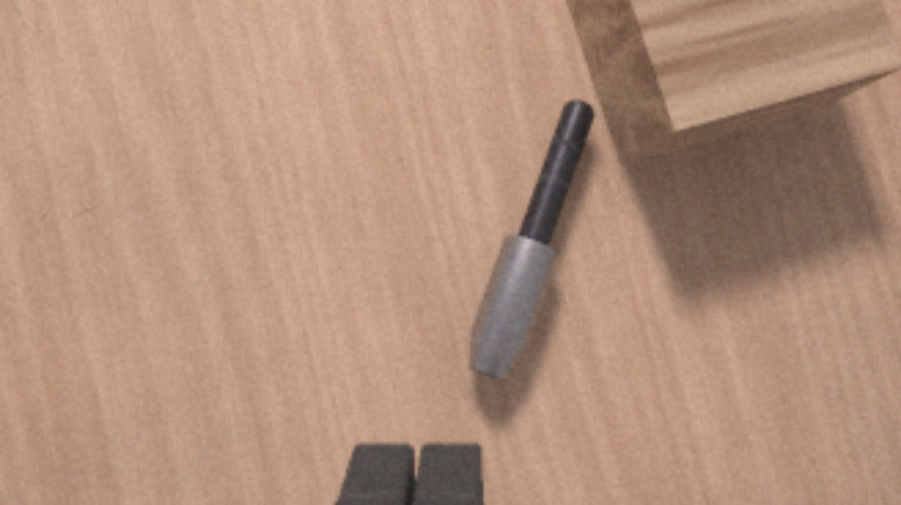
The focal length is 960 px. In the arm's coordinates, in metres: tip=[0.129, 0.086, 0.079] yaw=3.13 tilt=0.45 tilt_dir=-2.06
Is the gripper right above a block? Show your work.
Block: at (729, 23)
Where the gripper would land: (380, 454)
Error right in the image ~ 0.058 m
Error up in the image ~ 0.076 m
Image right, in the arm's axes = (cos(yaw), sin(yaw)) = (cos(3.13), sin(3.13)) = (-1.000, 0.012)
Image up, in the arm's axes = (-sin(yaw), cos(yaw)) = (-0.012, -1.000)
Move = error right * image right + error up * image up = 0.058 * (-1.000, 0.012) + 0.076 * (-0.012, -1.000) = (-0.059, -0.075) m
Goal = tip + move = (0.129, 0.086) + (-0.059, -0.075) = (0.070, 0.011) m
Distance to move = sqrt((-0.059)**2 + (-0.075)**2) = 0.095 m
Lined up (within 0.02 m)? 0.095 >= 0.02, so no
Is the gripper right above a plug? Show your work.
Plug: at (528, 253)
Where the gripper would land: (380, 454)
Error right in the image ~ 0.026 m
Error up in the image ~ 0.035 m
Image right, in the arm's axes = (cos(yaw), sin(yaw)) = (cos(3.13), sin(3.13)) = (-1.000, 0.012)
Image up, in the arm's axes = (-sin(yaw), cos(yaw)) = (-0.012, -1.000)
Move = error right * image right + error up * image up = 0.026 * (-1.000, 0.012) + 0.035 * (-0.012, -1.000) = (-0.026, -0.035) m
Goal = tip + move = (0.129, 0.086) + (-0.026, -0.035) = (0.103, 0.051) m
Distance to move = sqrt((-0.026)**2 + (-0.035)**2) = 0.044 m
Lined up (within 0.02 m)? 0.044 >= 0.02, so no
